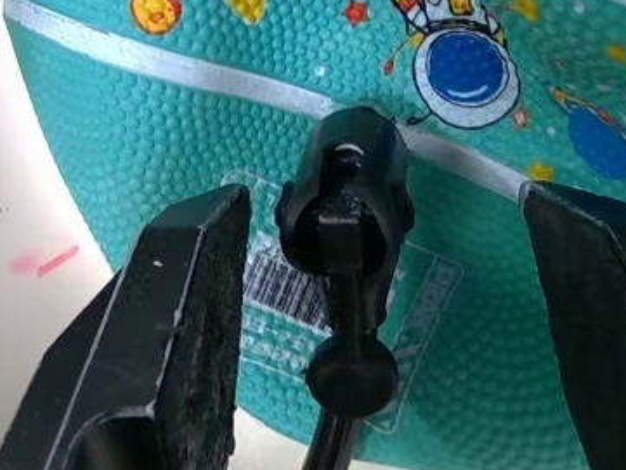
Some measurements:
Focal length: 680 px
(1) How far from the camera would you say point (219,460) is? (in inches)
Solution: 3.3 in.
(2) What is the distance between the camera and point (427,23)? (in inches)
Solution: 4.5 in.
(3) Which of point (623,392) and point (262,347) is the camera farther from?
Solution: Point (262,347).
(4) Depth of point (583,202) from the viewer? (in inches)
Solution: 3.1 in.
